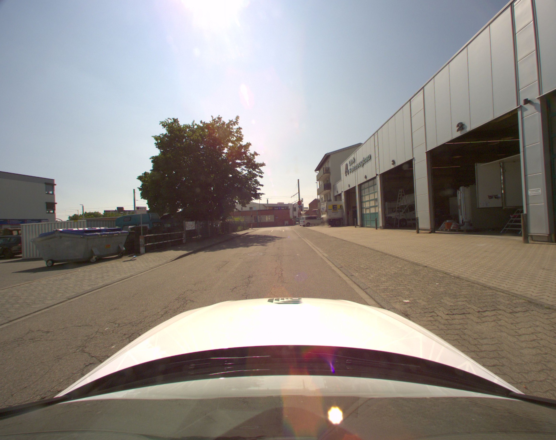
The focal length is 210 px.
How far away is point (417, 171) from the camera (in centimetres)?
1309

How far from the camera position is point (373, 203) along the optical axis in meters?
20.3

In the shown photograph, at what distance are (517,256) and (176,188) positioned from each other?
20716mm

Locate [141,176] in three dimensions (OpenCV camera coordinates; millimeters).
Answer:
(-14414, -4224, 21287)

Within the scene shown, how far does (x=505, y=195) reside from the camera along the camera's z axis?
11.1 meters

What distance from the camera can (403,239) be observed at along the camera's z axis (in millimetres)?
10562

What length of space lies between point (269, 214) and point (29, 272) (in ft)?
185

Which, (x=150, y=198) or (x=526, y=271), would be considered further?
(x=150, y=198)

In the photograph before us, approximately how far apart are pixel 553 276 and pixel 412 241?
18.9 ft

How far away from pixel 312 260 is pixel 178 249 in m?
7.99

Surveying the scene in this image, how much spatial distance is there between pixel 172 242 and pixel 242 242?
459 centimetres

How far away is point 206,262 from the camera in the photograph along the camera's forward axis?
315 inches

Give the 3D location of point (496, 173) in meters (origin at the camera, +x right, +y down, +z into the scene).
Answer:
(11.48, -2.36, 11.12)

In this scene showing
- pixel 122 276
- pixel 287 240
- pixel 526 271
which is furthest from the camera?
pixel 287 240

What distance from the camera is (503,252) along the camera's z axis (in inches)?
240

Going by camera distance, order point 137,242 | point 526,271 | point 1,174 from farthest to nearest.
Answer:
point 1,174 > point 137,242 > point 526,271

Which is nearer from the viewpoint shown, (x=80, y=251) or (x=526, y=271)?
(x=526, y=271)

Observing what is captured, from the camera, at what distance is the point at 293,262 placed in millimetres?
7369

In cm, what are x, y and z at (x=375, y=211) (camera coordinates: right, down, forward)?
(895, -69, 1988)

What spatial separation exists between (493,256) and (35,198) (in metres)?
57.2

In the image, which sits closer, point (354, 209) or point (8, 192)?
point (354, 209)

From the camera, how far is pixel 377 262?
6.41 meters

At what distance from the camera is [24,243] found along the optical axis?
44.1ft
